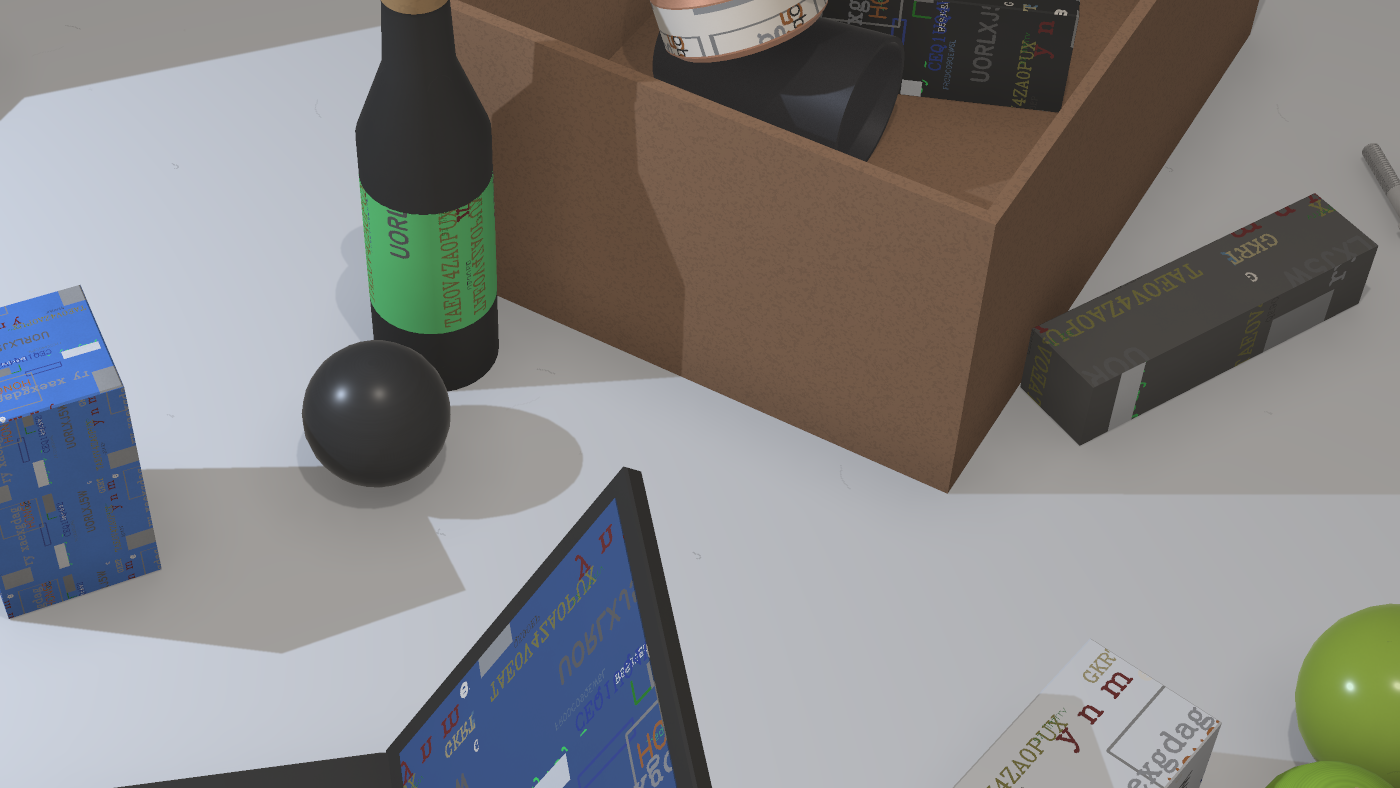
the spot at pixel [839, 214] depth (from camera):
39.6 in
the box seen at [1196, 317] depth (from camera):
43.9 in
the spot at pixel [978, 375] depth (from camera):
41.3 in
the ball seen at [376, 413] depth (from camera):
40.6 in
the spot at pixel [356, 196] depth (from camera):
47.7 in
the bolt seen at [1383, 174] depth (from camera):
48.7 in
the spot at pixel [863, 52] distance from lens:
46.4 in
